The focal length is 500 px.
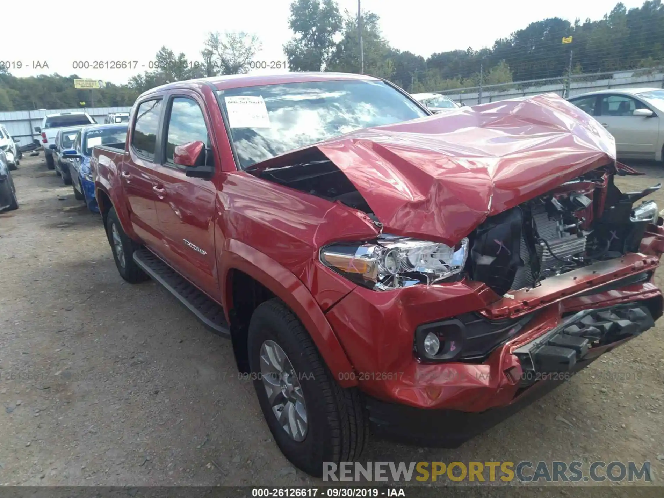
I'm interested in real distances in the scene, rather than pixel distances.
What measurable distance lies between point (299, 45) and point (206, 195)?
35424 millimetres

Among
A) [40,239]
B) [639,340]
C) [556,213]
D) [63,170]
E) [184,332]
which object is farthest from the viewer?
[63,170]

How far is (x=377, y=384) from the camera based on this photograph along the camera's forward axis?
1966mm

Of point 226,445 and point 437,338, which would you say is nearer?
point 437,338

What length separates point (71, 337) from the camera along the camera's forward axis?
14.2 ft

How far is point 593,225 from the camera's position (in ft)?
8.62

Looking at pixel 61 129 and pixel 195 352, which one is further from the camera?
pixel 61 129

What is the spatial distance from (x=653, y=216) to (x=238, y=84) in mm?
2614

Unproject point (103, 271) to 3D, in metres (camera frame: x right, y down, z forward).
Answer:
(-2.82, 0.28, 6.13)

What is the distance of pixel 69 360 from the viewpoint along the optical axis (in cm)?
393

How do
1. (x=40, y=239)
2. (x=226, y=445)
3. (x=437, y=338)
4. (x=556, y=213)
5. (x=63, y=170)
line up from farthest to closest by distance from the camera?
(x=63, y=170)
(x=40, y=239)
(x=226, y=445)
(x=556, y=213)
(x=437, y=338)

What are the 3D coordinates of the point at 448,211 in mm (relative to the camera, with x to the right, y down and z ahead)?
(453, -144, 1933)

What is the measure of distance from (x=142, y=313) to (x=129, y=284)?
956 mm

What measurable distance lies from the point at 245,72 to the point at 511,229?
110 inches

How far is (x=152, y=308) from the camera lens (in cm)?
488

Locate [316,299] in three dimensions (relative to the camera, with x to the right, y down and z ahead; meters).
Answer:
(-0.06, 0.21, 2.06)

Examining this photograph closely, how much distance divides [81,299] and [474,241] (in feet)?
14.8

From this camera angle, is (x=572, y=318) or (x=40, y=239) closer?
(x=572, y=318)

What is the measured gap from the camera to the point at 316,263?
207cm

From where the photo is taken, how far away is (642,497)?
2.27m

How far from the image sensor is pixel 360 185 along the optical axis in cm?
203

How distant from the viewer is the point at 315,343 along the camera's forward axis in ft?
7.05

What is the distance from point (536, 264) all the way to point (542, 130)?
29.1 inches
